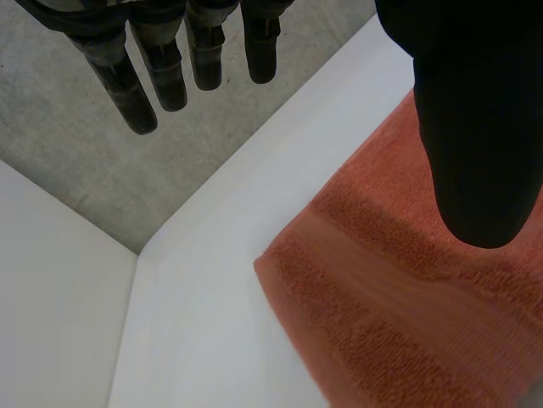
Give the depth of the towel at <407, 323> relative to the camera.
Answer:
17.1 centimeters
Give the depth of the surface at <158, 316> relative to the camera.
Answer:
39.1 centimeters
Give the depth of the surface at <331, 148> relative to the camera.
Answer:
36.2 centimeters
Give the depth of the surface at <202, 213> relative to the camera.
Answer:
52.2 centimeters
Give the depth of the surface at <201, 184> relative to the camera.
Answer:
64.1 centimeters
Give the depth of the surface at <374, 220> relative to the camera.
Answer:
23.7 centimeters
